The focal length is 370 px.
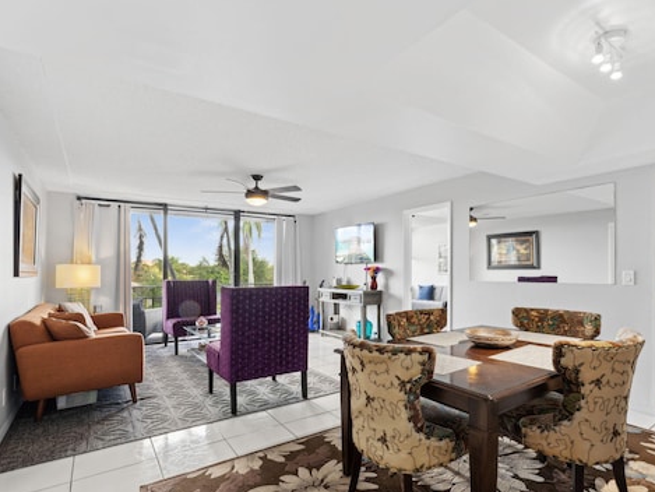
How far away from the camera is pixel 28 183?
4.06 m

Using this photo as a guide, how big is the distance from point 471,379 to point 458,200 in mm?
3334

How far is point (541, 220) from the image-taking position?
3.70m

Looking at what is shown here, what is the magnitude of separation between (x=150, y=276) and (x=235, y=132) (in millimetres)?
4269

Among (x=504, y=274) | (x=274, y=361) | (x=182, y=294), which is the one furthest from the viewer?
(x=182, y=294)

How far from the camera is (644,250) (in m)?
2.96

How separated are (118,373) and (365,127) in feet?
9.44

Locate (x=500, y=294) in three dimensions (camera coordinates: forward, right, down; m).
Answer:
(4.01, 1.94, 0.54)

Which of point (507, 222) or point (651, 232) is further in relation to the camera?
point (507, 222)

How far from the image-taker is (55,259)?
19.6 ft

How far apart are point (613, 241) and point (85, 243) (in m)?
6.89

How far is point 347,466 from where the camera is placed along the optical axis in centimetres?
218

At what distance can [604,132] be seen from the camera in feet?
8.98

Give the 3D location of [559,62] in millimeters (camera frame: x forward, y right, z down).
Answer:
(2103, 1339, -1050)

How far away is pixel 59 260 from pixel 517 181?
254 inches

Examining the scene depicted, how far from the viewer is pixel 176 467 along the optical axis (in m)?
2.35

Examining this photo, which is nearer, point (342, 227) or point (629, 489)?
point (629, 489)

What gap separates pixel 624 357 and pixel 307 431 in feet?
7.04

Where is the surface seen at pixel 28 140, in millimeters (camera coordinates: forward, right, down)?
(3657, -2680, -940)

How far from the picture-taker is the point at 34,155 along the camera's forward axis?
4.13m

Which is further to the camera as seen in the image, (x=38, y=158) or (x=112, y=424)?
(x=38, y=158)

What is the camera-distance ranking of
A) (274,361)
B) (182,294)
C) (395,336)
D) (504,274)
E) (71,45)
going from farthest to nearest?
(182,294), (504,274), (274,361), (395,336), (71,45)

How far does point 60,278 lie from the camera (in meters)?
5.28
